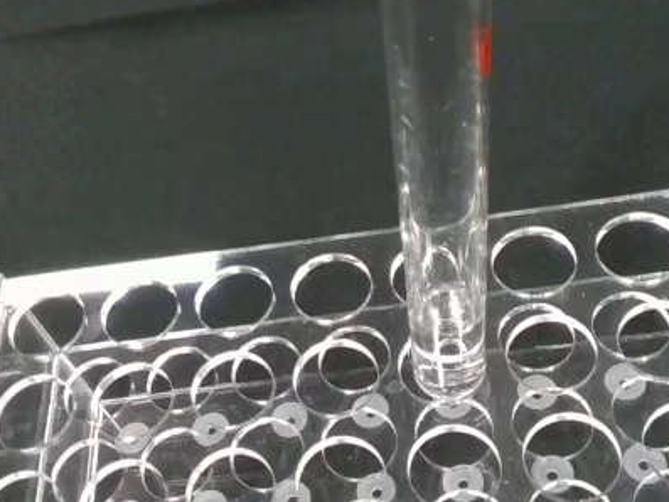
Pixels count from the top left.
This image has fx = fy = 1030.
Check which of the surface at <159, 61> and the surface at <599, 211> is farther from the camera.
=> the surface at <159, 61>
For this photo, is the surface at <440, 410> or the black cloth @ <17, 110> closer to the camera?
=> the surface at <440, 410>
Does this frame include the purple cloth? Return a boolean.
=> false
